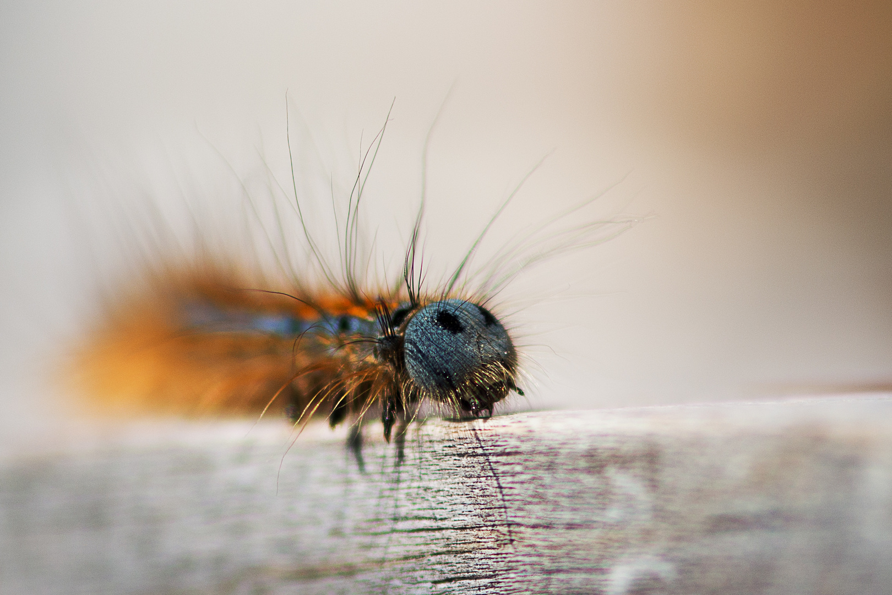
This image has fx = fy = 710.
Judge whether the caterpillar body lies more than 0.01 m away from the camera. yes
How far apart are the spot at pixel (432,382) and the caterpillar body at (319,332) in real space, point to point in meters? 0.007 m
Estimate the true distance between the spot at pixel (86,504) and the spot at pixel (551,485). I need it in meters. 0.009 m
